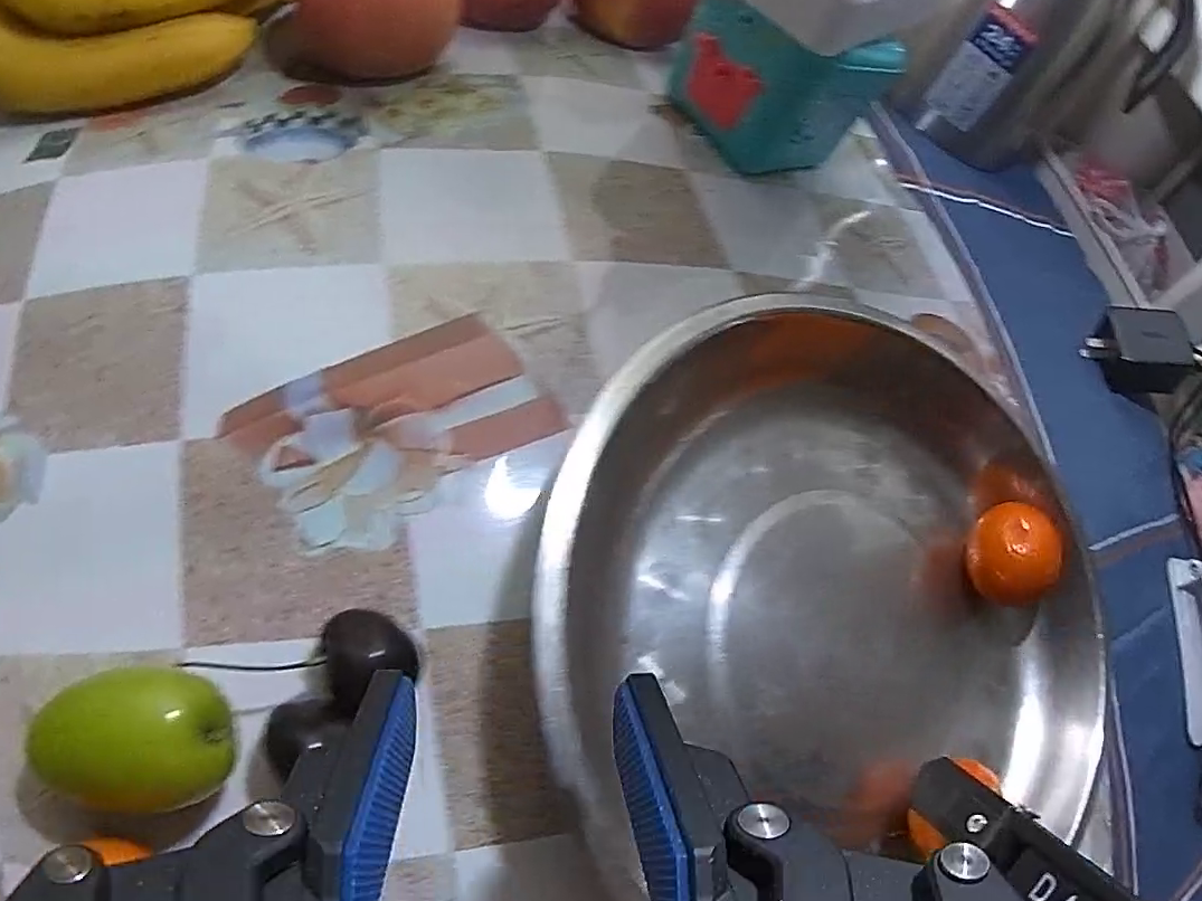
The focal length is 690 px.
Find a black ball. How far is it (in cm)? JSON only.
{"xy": [361, 642], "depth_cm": 16.0}
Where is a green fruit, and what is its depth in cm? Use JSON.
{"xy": [132, 738], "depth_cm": 13.1}
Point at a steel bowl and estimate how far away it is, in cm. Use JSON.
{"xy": [772, 491], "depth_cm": 21.8}
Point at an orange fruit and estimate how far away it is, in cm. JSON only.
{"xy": [1013, 541], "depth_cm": 19.7}
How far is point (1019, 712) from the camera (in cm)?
20.4
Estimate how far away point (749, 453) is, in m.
0.22
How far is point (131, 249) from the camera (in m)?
0.20
